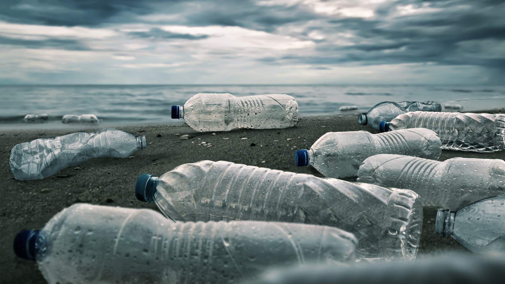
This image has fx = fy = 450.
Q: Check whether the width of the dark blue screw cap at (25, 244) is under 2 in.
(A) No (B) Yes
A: (B)
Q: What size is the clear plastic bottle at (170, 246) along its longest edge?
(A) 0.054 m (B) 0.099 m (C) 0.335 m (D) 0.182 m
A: (C)
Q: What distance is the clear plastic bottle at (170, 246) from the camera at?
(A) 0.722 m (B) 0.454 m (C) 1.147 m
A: (B)
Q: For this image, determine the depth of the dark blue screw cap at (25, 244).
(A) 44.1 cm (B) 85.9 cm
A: (A)
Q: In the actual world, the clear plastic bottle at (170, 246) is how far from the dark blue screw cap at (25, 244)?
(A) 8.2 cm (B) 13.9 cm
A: (B)
